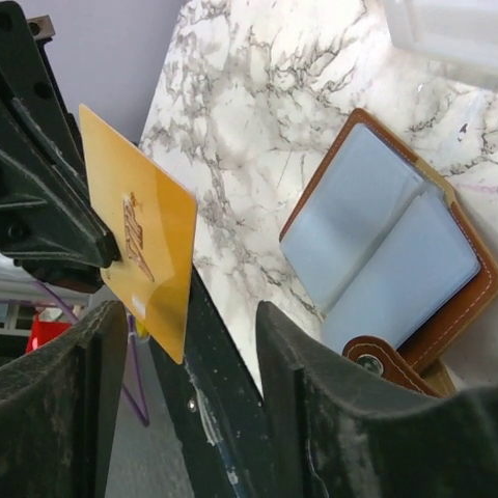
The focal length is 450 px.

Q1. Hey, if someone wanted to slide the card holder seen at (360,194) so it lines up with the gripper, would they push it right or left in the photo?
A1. Left.

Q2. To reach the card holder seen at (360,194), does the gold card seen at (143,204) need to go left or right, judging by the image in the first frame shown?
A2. Right.

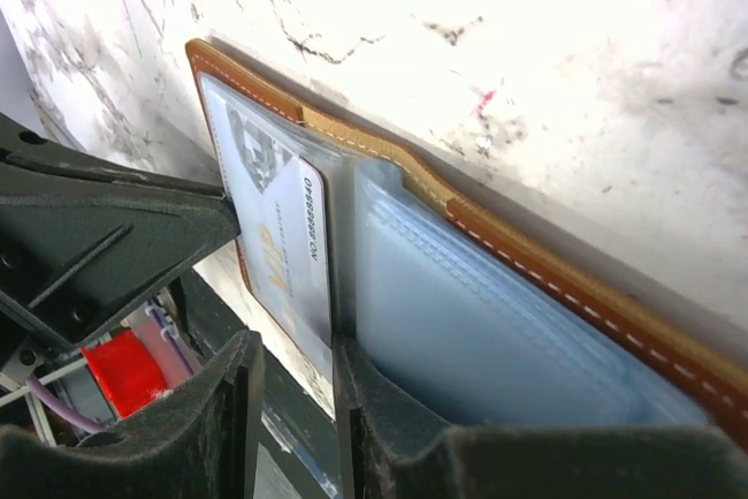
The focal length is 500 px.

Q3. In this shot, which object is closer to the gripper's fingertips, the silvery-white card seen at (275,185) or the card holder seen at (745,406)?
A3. The silvery-white card.

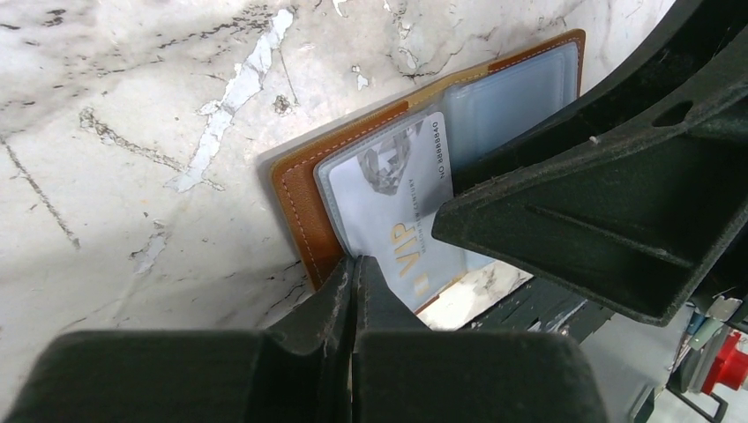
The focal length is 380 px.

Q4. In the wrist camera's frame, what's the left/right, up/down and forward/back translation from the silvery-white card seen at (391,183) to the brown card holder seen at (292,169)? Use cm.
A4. 3.2 cm left, 0.3 cm up, 2.0 cm back.

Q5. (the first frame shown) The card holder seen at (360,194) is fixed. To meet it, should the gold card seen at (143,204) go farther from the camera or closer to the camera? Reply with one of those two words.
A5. Farther.

